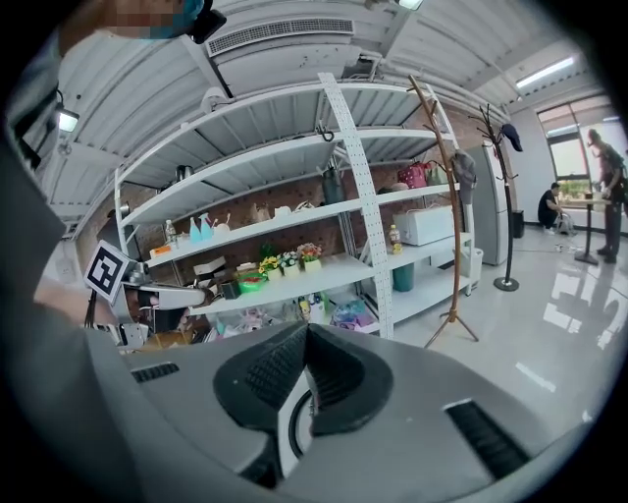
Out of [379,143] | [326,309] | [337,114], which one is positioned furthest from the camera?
[326,309]

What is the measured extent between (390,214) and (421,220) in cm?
59.2

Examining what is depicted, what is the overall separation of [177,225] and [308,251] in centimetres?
157.7

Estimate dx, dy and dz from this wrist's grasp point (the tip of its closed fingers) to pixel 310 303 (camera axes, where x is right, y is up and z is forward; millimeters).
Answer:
(14, -325, 935)

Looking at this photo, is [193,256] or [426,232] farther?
[193,256]

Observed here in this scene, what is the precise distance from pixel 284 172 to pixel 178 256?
3.317ft

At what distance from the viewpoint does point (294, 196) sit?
4.644ft

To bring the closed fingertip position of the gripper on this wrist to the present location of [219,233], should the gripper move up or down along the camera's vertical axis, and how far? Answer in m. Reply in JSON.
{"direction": "up", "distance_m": 0.166}

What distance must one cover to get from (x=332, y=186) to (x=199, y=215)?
1.438 metres

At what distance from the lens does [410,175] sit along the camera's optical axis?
36.99 inches

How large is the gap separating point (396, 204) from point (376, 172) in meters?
0.419

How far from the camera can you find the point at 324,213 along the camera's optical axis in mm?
806

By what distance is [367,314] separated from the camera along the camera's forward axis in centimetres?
101.7

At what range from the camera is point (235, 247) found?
4.819ft

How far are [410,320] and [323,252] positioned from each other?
1.028 m

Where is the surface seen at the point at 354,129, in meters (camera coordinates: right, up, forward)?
(0.274, 0.737, 0.737)

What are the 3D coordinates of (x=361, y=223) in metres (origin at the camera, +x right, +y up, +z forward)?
(0.539, 0.283, 1.486)

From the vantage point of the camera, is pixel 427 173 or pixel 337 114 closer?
pixel 337 114

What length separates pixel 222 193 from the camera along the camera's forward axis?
1.149 m

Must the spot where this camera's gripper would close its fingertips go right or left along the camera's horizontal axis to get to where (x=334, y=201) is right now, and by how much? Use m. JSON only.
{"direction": "right", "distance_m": 0.151}

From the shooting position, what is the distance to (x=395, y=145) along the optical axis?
0.988 metres

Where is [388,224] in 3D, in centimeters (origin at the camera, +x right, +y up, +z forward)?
(85.6, 28.7, 150.5)

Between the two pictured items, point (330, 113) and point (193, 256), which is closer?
point (330, 113)

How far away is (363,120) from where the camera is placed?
1.145m

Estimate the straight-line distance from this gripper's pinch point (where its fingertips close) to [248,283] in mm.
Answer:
987

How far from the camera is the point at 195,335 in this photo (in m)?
1.061

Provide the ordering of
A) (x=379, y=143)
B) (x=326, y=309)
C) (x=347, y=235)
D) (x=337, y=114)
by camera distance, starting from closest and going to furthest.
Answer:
(x=337, y=114)
(x=379, y=143)
(x=326, y=309)
(x=347, y=235)
